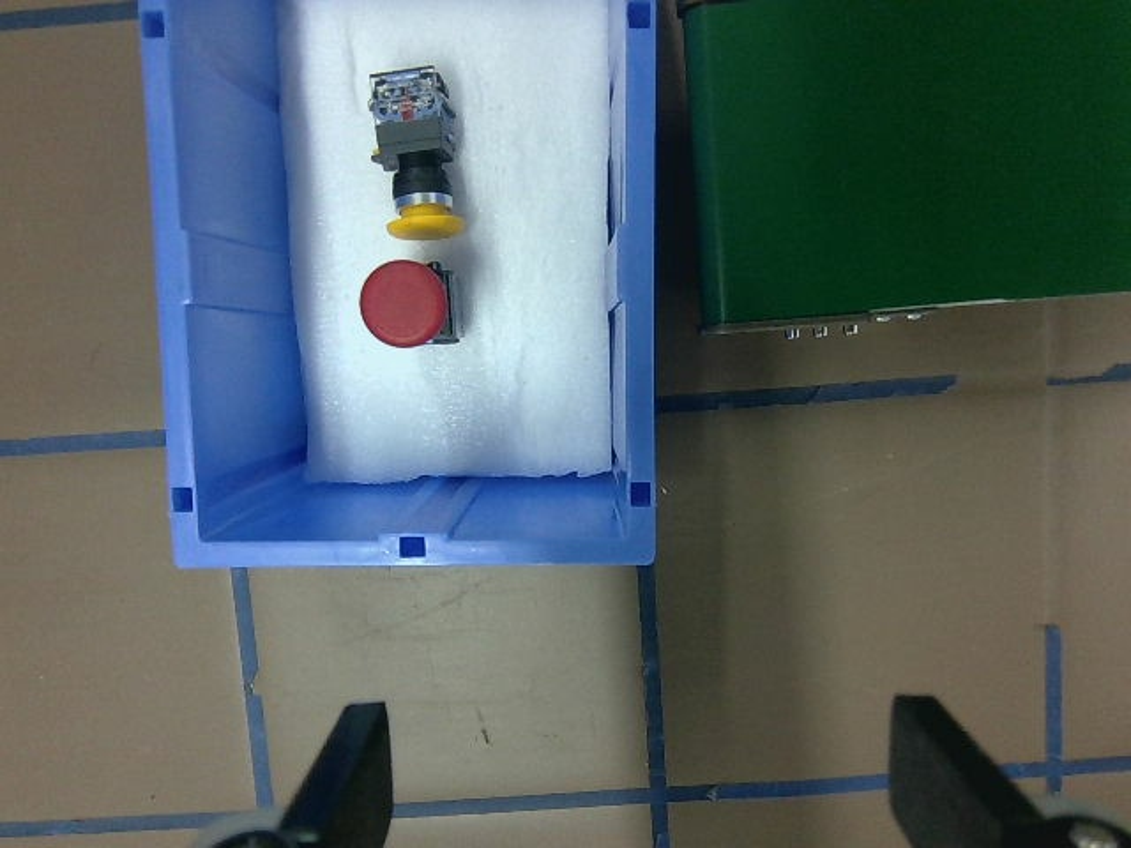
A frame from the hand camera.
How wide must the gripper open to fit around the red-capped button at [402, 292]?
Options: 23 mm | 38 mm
38 mm

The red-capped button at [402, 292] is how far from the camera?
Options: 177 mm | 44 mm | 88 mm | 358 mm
358 mm

